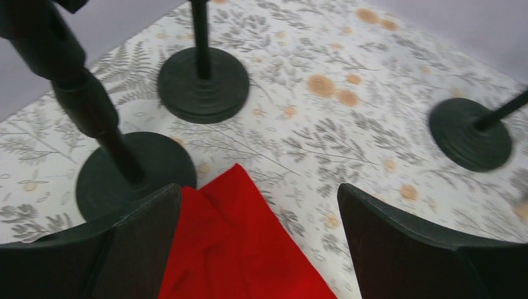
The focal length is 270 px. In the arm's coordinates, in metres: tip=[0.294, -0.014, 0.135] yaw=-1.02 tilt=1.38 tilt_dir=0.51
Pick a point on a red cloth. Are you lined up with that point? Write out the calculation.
Red cloth: pixel (237, 258)
Going straight down, the gripper lands at: (242, 229)
Offset right in the image: about -0.003 m
Offset up in the image: about -0.025 m
Image right, in the arm's axes = (cos(yaw), sin(yaw)) = (cos(-1.02), sin(-1.02)) = (0.523, -0.852)
Image up, in the arm's axes = (-sin(yaw), cos(yaw)) = (0.852, 0.523)
Move = offset right * image right + offset up * image up = -0.003 * (0.523, -0.852) + (-0.025) * (0.852, 0.523) = (-0.023, -0.011) m
Target = tip + move = (0.294, -0.014) + (-0.023, -0.011) = (0.271, -0.025) m
Distance to move = sqrt((-0.023)^2 + (-0.011)^2) = 0.025 m
Lined up (within 0.02 m)? 0.025 >= 0.02, so no
